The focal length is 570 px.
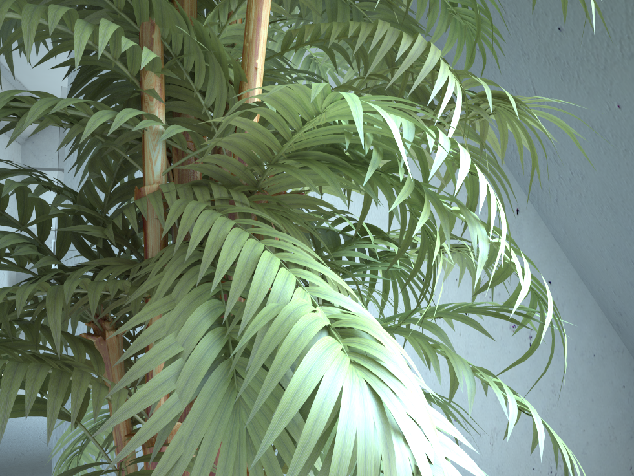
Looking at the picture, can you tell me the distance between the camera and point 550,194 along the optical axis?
1760 mm

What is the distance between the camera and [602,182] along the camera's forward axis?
5.02 feet

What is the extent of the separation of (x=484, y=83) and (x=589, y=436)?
5.39 ft

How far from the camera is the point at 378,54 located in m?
0.58

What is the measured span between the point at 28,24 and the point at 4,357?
430 millimetres

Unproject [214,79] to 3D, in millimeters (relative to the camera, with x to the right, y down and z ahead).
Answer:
(-103, -159, 575)

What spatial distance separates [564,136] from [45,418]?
161 centimetres

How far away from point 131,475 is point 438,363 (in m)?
0.32

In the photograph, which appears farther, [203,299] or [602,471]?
[602,471]

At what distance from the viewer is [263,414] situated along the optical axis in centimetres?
35

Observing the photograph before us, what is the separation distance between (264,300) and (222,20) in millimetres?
358

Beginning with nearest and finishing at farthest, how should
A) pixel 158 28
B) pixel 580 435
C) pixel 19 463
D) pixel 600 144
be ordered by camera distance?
pixel 158 28 → pixel 600 144 → pixel 19 463 → pixel 580 435

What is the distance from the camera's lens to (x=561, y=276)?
6.20 ft

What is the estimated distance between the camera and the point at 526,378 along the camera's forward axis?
72.8 inches

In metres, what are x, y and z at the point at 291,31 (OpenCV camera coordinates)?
(-0.03, -0.23, 0.63)

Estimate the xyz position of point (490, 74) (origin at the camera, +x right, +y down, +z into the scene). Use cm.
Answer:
(50, -47, 165)

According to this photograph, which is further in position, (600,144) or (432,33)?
(432,33)

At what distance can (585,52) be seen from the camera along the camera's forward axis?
131 cm

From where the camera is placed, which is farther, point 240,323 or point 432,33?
point 432,33

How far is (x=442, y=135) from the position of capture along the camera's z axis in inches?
19.0

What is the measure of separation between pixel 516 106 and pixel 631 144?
0.88 meters

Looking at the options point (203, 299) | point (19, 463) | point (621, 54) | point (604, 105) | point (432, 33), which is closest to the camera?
point (203, 299)

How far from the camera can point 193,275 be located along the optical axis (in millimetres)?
427
